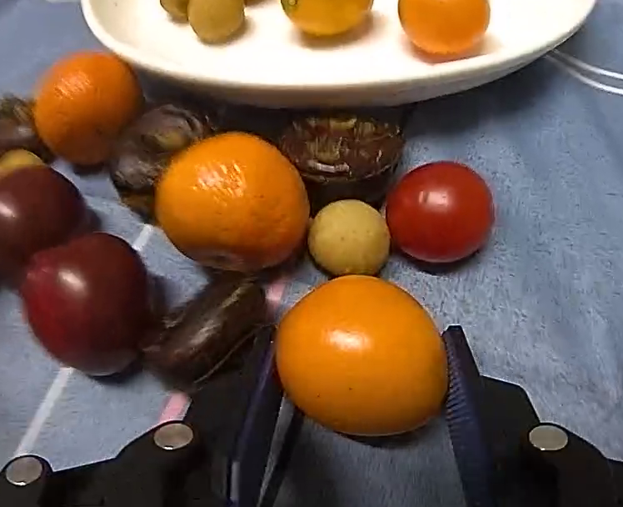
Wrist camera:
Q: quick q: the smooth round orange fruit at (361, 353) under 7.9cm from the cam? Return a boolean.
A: false
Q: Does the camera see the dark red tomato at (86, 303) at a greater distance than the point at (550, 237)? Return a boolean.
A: false
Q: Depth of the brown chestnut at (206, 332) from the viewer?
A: 12.4cm
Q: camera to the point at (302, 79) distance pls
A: 15.0cm
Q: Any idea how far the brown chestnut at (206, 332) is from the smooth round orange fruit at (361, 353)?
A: 4.2cm
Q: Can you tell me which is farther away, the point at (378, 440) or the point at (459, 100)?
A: the point at (459, 100)
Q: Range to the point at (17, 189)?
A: 13.9cm
